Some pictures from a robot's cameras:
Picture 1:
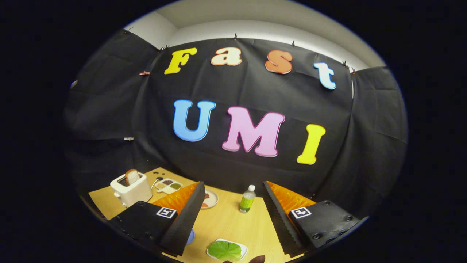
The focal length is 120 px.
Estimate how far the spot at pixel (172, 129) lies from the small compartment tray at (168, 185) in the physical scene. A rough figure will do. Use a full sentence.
The spot at pixel (172, 129) lies at a distance from the small compartment tray at (168, 185) of about 476 mm.
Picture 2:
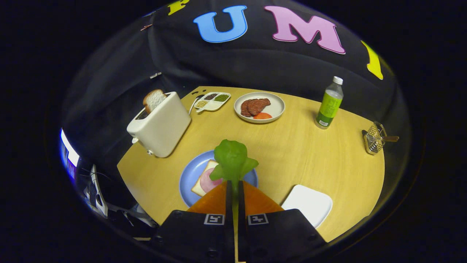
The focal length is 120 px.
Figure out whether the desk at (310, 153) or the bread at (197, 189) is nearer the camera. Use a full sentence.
Depth-wise, of the bread at (197, 189) and the desk at (310, 153), the nearer is the bread.
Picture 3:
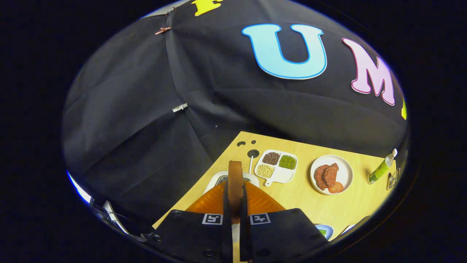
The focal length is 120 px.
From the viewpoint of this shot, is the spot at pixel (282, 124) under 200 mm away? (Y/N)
N
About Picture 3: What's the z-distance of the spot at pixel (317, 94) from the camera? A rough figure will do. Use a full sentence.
From where the picture was taken, the spot at pixel (317, 94) is about 382 mm away.
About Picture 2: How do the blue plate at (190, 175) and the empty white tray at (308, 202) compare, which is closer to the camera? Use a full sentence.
In the depth comparison of the blue plate at (190, 175) and the empty white tray at (308, 202), the closer one is the empty white tray.
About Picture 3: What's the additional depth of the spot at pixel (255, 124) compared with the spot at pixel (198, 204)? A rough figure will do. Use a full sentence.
Measured from the camera, the spot at pixel (255, 124) sits behind the spot at pixel (198, 204) by 598 mm.
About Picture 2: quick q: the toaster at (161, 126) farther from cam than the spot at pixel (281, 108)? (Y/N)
N
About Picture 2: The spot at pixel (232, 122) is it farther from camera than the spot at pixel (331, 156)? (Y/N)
Y
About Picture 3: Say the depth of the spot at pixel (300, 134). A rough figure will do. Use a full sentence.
Seen from the camera, the spot at pixel (300, 134) lies at a depth of 562 mm.
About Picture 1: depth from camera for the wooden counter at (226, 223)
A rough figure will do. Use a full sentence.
The estimated depth of the wooden counter at (226, 223) from the camera is 426 mm.
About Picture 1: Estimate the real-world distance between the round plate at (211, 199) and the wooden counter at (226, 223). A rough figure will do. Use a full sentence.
The wooden counter at (226, 223) lies at a distance from the round plate at (211, 199) of about 203 mm.
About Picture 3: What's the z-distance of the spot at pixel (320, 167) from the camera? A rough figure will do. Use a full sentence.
The camera sees the spot at pixel (320, 167) at a depth of 378 mm.
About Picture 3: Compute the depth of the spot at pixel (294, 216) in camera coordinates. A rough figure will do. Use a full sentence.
In camera coordinates, the spot at pixel (294, 216) has a depth of 58 mm.
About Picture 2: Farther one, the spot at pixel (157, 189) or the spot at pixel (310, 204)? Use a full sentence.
Between the spot at pixel (157, 189) and the spot at pixel (310, 204), the object deeper in the scene is the spot at pixel (157, 189).
